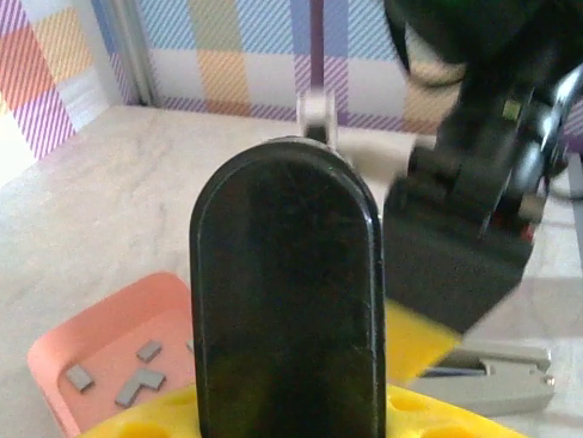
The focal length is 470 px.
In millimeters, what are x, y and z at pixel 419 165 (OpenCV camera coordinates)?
(56, -23, 203)

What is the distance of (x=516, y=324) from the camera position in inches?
15.51

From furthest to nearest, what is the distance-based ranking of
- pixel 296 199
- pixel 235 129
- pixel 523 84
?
pixel 235 129, pixel 523 84, pixel 296 199

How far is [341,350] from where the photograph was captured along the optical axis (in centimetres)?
6.7

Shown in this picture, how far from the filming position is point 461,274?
183mm

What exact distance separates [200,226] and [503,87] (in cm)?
20.3

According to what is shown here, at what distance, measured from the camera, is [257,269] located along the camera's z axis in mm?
66

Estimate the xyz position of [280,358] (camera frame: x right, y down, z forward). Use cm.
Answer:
(-0.2, 2.0, 6.8)

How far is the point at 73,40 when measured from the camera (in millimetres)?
724

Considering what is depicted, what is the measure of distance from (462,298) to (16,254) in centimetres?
50.2

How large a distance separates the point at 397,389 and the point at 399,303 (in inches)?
4.24

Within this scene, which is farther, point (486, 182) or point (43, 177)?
point (43, 177)

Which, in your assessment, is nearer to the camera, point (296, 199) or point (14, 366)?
point (296, 199)

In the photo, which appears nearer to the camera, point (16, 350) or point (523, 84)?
point (523, 84)

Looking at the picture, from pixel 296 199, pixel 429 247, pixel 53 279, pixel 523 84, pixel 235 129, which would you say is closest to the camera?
pixel 296 199

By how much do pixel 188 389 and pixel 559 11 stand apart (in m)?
0.232

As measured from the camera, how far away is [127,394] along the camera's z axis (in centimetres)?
36.3

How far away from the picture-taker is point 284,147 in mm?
65

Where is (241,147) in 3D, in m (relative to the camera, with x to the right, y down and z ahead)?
(-0.070, -0.100, 0.670)

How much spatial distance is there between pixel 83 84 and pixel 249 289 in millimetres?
793

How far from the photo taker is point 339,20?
686mm

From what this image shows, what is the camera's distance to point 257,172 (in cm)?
6.5

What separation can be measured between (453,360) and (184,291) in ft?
0.741
